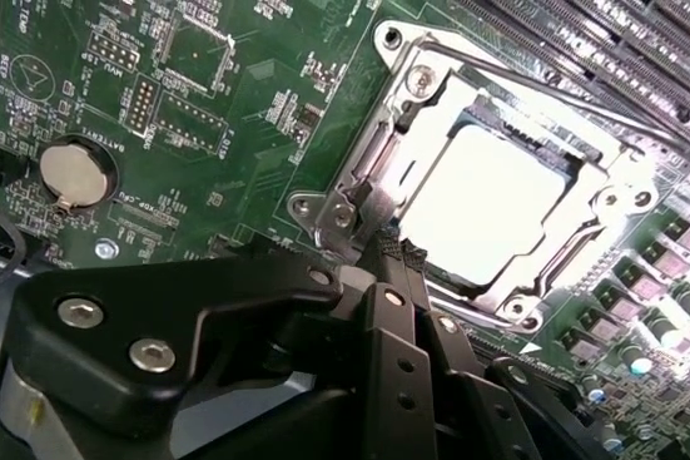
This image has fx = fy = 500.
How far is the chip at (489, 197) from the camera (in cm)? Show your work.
True size ≈ 4.3 cm
Opposite edges: (447, 270), (518, 148)
Apparent size = √((518 − 447)² + (270 − 148)²) = 141 px
Depth = focal length × true size / apparent size = 500 × 4.3 / 141 = 15.2 cm
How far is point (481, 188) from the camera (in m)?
0.149
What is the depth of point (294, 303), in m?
0.103
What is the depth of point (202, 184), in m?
0.158
